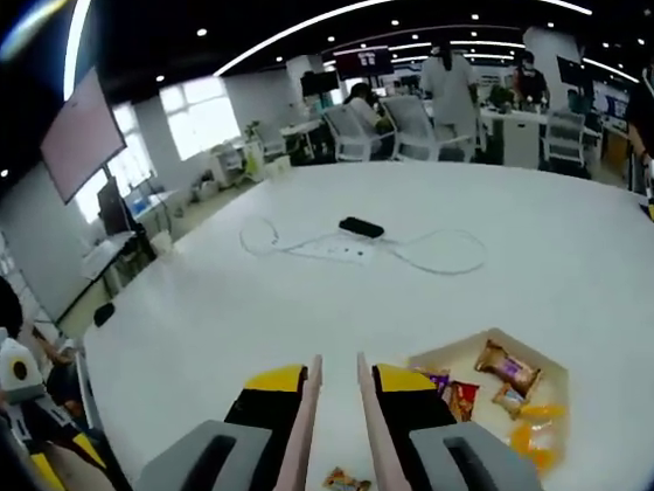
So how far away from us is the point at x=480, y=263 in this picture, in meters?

0.362 meters

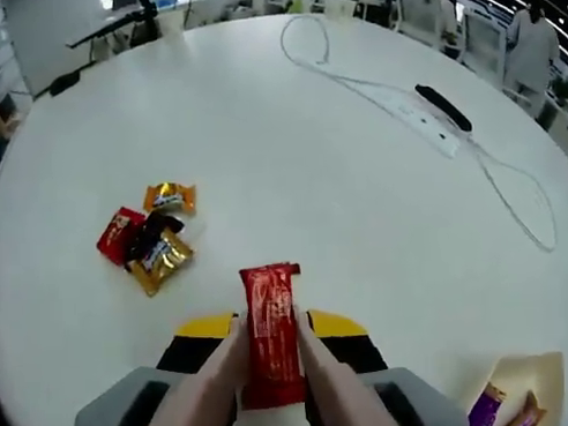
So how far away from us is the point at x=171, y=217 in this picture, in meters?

0.163 meters

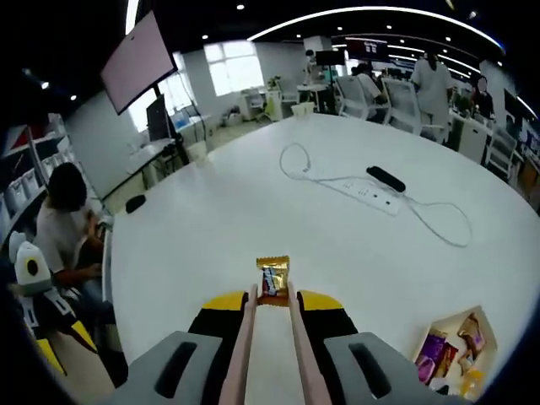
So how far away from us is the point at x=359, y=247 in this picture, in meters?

0.267 meters

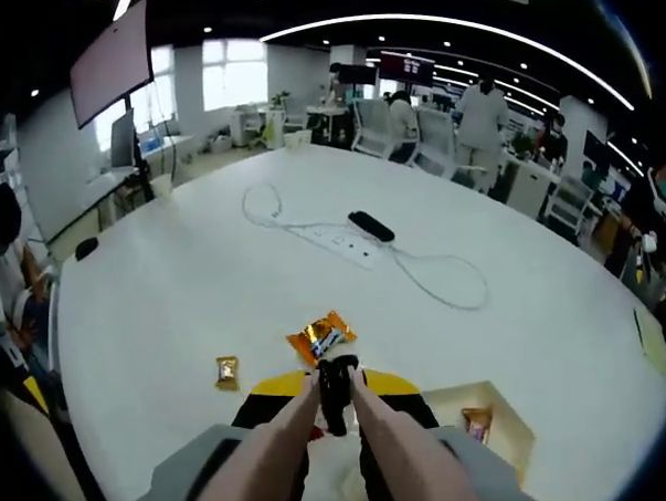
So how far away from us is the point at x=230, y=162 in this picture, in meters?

3.398 meters

